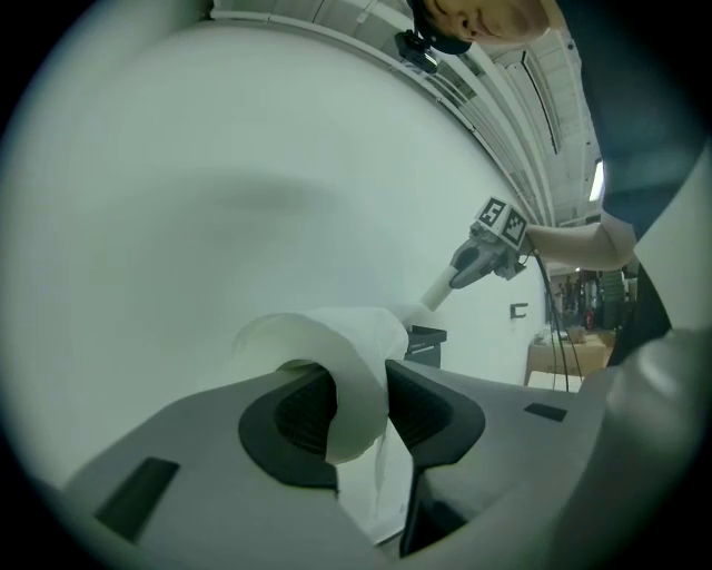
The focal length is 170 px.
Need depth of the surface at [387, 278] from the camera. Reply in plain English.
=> The surface at [387, 278] has a depth from the camera of 372 millimeters.
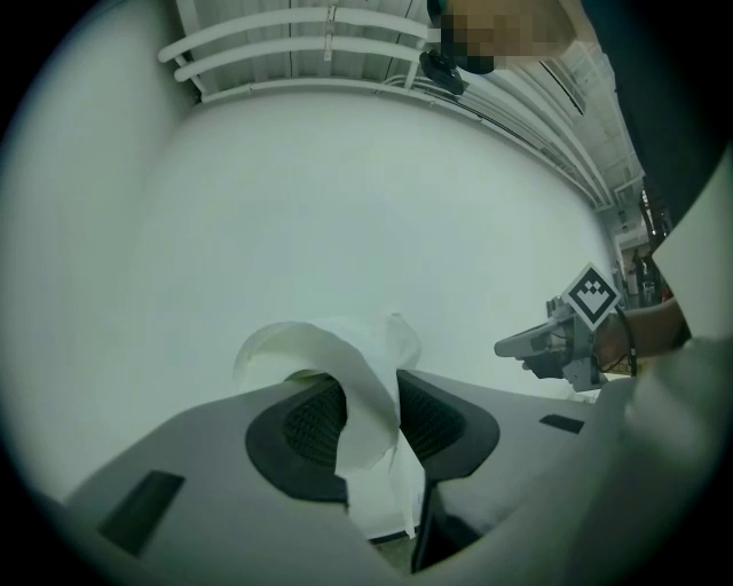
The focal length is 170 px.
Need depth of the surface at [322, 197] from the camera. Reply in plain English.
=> The surface at [322, 197] has a depth from the camera of 569 millimeters.
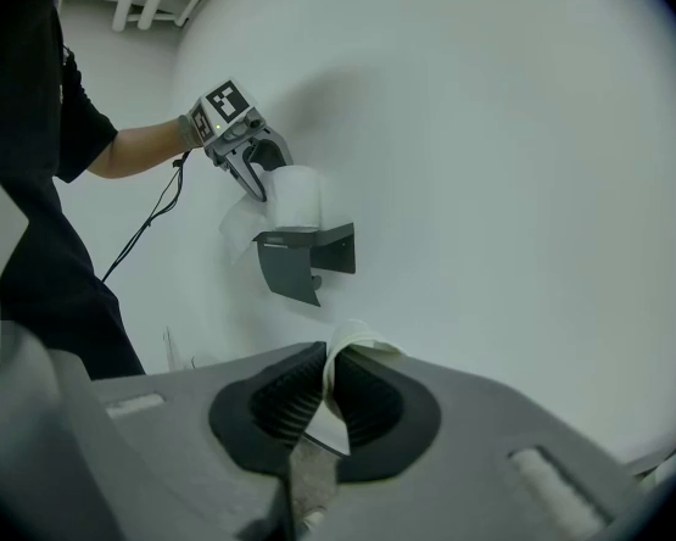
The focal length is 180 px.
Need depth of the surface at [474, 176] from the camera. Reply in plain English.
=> The surface at [474, 176] has a depth from the camera of 207 millimeters.
